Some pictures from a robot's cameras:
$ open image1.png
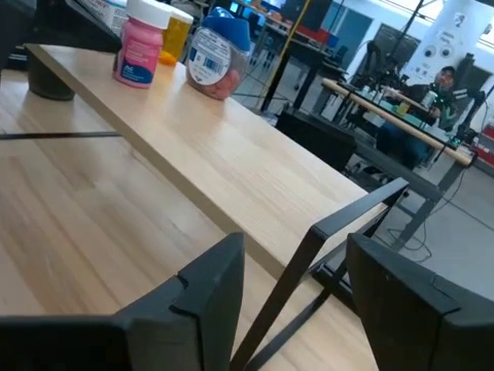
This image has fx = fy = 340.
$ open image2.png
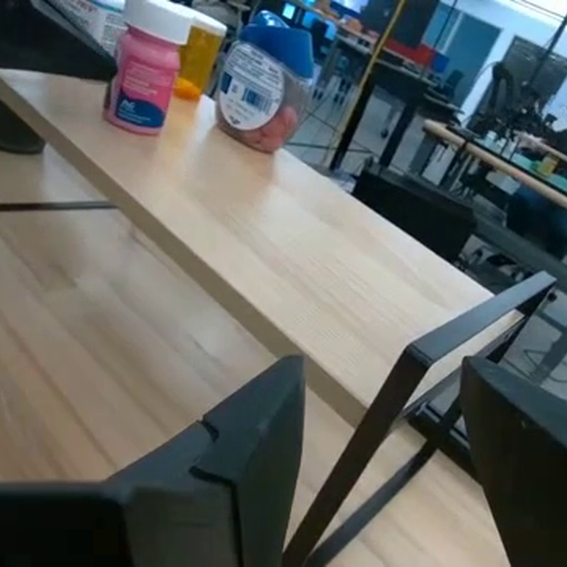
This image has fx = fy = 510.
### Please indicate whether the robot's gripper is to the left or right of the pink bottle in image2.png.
right

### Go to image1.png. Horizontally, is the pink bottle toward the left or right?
left

